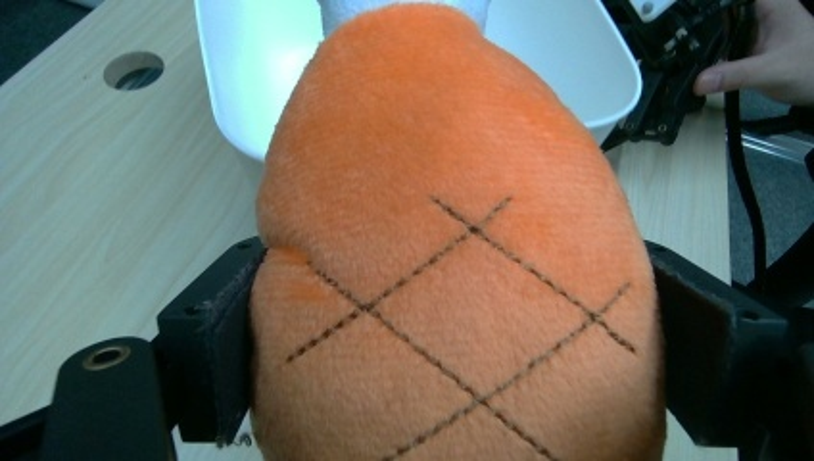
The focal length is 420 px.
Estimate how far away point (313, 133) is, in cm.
7.1
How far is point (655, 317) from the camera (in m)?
0.072
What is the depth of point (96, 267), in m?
0.277
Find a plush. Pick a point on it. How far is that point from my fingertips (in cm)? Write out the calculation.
Where the fingertips would meet: at (442, 258), depth ≈ 11.4 cm
Plush: at (455, 329), depth ≈ 6.1 cm
Forward = object depth - fingertip depth = 6.1 - 11.4 = -5.3 cm
Right of the fingertips ≈ -0.2 cm
Down from the fingertips ≈ 0.7 cm
Distance = sqrt(forward^2 + right^2 + down^2) = sqrt((-5.3)^2 + (-0.2)^2 + 0.7^2) = 5.3 cm
